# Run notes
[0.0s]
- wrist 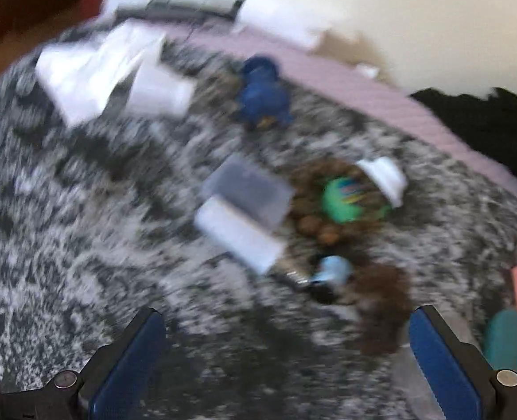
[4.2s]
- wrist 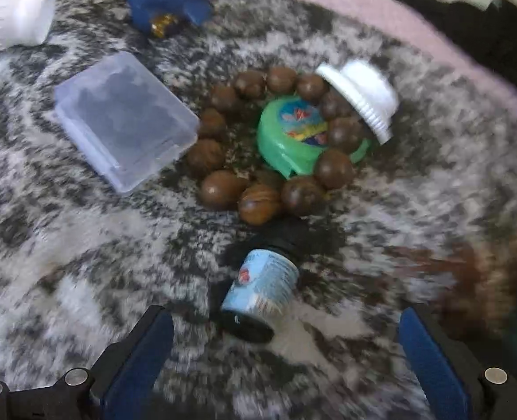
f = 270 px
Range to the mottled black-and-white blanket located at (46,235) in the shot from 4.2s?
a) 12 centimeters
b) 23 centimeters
a
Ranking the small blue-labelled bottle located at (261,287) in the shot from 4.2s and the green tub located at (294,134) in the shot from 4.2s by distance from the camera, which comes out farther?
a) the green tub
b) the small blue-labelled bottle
a
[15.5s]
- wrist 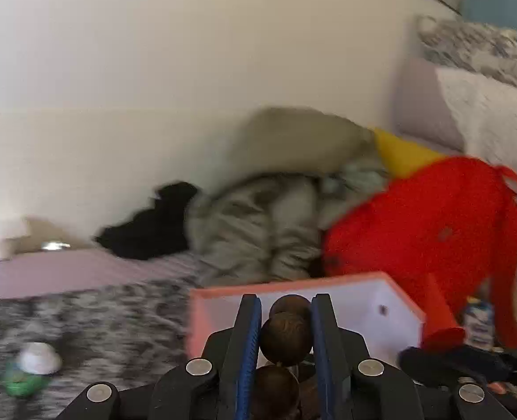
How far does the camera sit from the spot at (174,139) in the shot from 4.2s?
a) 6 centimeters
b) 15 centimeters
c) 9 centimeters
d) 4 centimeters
b
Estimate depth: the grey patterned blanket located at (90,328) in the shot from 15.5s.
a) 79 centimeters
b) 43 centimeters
b
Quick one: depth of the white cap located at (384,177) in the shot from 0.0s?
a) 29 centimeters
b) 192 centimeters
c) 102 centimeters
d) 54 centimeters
a
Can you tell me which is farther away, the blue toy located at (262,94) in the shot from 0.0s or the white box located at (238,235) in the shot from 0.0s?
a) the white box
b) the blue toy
b
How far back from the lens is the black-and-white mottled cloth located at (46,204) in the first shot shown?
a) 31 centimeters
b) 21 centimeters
b
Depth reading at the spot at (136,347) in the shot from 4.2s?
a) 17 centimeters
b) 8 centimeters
b
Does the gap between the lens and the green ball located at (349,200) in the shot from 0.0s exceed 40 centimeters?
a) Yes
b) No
b
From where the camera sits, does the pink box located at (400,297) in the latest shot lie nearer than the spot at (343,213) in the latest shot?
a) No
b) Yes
b
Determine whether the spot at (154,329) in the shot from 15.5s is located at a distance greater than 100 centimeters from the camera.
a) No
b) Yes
a
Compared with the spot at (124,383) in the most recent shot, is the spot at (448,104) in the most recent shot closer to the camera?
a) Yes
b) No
b
